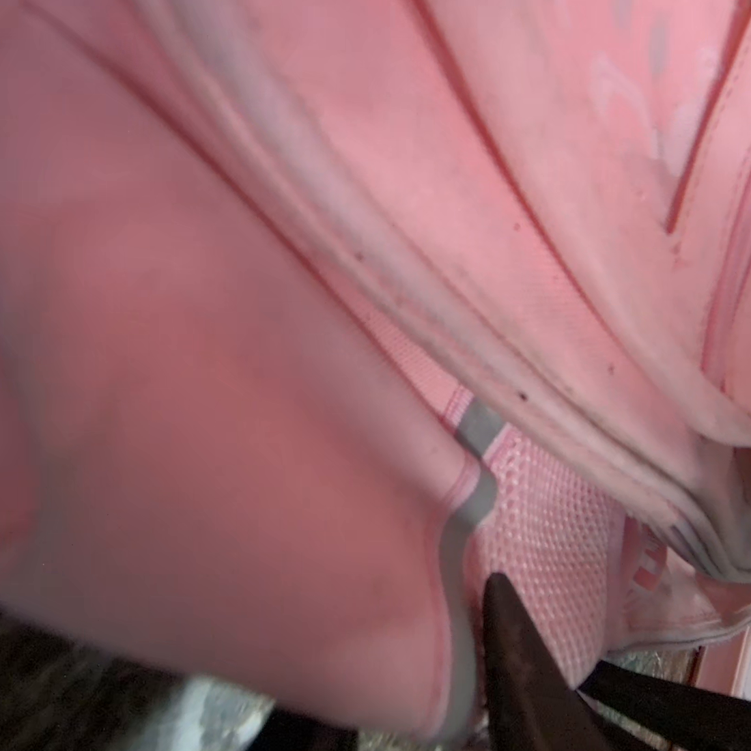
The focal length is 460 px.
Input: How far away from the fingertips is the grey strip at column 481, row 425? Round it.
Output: Distance is 0.04 m.
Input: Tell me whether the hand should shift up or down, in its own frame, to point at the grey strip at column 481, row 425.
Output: You'd move up.
